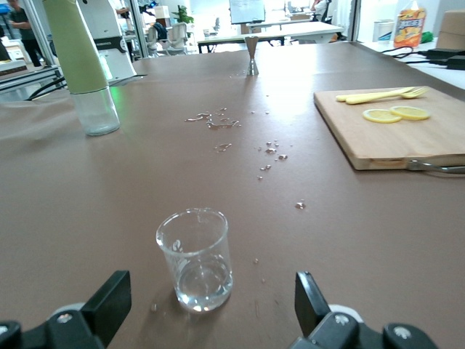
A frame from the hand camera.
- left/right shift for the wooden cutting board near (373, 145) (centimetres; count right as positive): 20
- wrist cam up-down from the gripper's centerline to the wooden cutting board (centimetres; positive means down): -7
